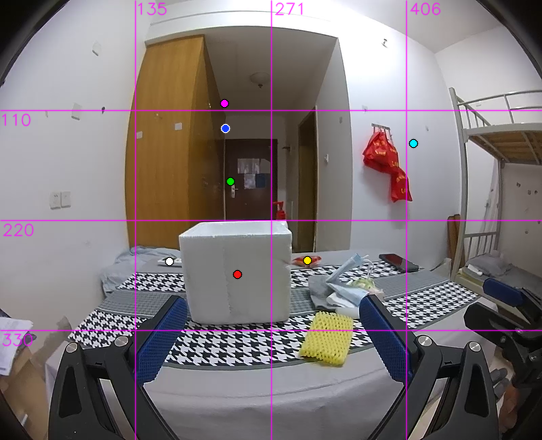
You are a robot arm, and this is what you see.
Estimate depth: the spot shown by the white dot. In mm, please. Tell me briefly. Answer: Approximately 631 mm.
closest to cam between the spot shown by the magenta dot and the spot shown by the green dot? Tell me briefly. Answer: Should be the spot shown by the magenta dot.
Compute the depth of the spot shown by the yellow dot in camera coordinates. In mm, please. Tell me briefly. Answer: 632 mm from the camera.
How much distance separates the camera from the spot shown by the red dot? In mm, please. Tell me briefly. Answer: 320 mm, roughly.
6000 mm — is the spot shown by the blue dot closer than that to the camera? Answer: Yes
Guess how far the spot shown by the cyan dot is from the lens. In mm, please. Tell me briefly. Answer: Close to 1499 mm.
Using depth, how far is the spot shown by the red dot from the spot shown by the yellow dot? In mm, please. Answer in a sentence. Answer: My estimate is 351 mm.
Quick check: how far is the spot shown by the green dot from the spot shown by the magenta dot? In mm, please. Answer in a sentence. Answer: That's roughly 1533 mm.
